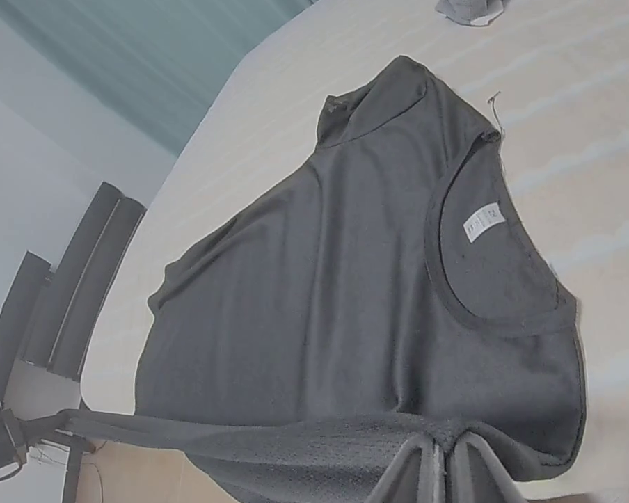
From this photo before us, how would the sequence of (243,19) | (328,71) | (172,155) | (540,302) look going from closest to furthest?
(540,302), (328,71), (243,19), (172,155)

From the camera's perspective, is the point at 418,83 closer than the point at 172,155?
Yes

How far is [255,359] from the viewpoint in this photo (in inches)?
14.51

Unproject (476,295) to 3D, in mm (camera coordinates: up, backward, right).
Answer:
(-30, -222, 106)

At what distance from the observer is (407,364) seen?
0.233 m

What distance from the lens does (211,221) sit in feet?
2.157

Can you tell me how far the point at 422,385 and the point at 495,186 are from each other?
6.34 inches

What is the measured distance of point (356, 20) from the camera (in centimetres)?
73.1

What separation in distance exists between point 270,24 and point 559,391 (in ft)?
6.701

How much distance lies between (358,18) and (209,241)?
1.920 ft

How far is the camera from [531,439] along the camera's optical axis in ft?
0.507

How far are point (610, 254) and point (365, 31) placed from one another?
0.655 meters

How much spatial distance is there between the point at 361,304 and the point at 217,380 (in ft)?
0.687

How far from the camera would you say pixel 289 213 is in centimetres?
45.8

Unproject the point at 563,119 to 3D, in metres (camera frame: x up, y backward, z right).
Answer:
(0.111, -0.232, 0.194)

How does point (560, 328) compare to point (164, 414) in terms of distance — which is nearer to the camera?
point (560, 328)

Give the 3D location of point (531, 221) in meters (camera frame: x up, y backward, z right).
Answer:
(0.021, -0.216, 0.147)

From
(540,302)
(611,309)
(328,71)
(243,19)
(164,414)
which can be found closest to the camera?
(611,309)

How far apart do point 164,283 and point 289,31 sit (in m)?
0.981

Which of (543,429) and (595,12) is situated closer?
(543,429)

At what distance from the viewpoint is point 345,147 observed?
43.7 centimetres

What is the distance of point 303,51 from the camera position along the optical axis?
2.838 ft

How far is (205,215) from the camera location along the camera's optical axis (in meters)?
0.698
